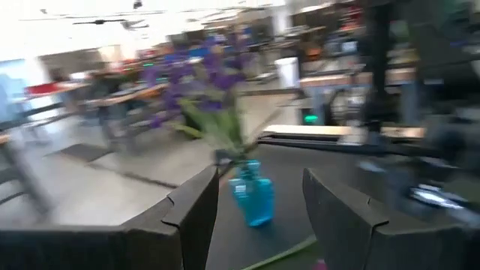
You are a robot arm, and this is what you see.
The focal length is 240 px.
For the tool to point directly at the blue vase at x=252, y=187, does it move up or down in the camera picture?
down
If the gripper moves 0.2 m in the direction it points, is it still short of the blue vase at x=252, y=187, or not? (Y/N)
Y
